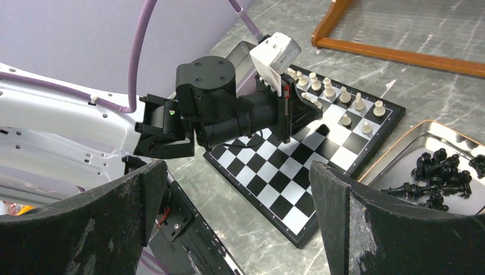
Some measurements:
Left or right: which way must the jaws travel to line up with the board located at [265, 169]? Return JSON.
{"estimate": "right"}

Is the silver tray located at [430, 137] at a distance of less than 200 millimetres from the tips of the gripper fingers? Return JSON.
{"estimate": false}

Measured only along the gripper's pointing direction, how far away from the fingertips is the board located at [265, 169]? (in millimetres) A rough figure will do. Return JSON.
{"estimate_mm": 170}

